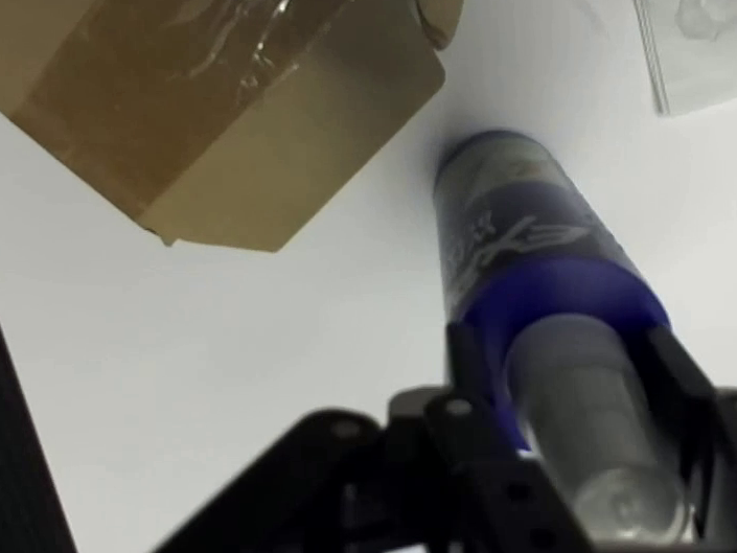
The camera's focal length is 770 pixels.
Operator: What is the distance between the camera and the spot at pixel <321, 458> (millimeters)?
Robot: 111 mm
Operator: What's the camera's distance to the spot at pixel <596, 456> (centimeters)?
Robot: 13.4 cm
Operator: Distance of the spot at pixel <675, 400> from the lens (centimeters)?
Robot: 13.2 cm
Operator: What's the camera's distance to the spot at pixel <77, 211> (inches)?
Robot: 12.6 in
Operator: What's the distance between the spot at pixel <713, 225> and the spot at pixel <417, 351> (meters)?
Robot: 0.137 m
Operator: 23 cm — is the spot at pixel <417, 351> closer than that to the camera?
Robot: no
